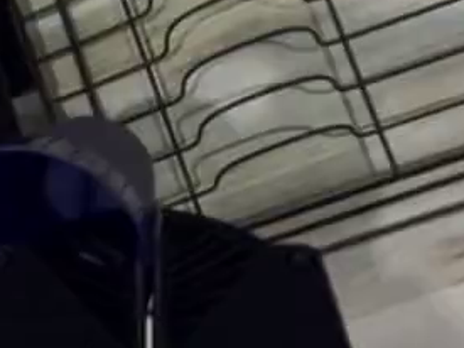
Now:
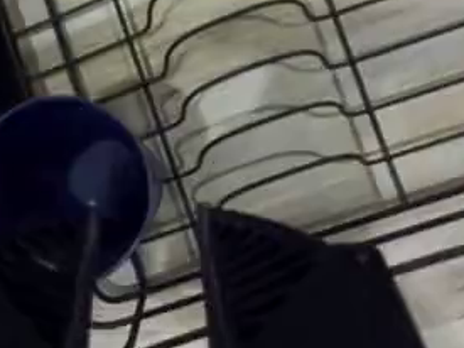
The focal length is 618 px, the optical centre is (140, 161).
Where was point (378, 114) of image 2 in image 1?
[370, 88]
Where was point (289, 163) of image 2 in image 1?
[286, 135]
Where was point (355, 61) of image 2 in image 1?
[347, 38]
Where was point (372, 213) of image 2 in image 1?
[364, 184]
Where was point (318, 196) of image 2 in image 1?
[313, 169]
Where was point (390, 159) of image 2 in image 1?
[382, 132]
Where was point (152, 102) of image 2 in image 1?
[153, 80]
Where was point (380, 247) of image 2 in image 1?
[374, 217]
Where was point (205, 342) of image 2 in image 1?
hidden
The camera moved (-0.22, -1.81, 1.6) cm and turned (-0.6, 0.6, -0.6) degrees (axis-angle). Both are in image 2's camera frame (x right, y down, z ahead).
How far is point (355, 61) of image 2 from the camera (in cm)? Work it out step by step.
Match in image 1: (347, 38)
Lens distortion: small
Corrected for the turn = (347, 38) rotated by (0.6, -0.6, 0.6) degrees = (342, 34)
Disparity in y = 34 - 61 = -27 px
Pixels from centre = 34 - 161 = -127 px
Depth = (focal length · move down - pixels from centre · move ahead) / disparity = (618 · (-1.81) - (-127) · 1.6) / (-27) = (-1118.58 - (-203.2)) / (-27) = -915.38 / (-27) = 33.9 cm
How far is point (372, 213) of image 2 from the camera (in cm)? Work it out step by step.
Match in image 1: (364, 184)
Lens distortion: small
Corrected for the turn = (364, 184) rotated by (0.6, -0.6, 0.6) degrees = (356, 180)
Disparity in y = 180 - 213 = -33 px
Pixels from centre = 180 - 161 = 19 px
Depth = (focal length · move down - pixels from centre · move ahead) / disparity = (618 · (-1.81) - 19 · 1.6) / (-33) = (-1118.58 - 30.4) / (-33) = -1148.98 / (-33) = 34.8 cm
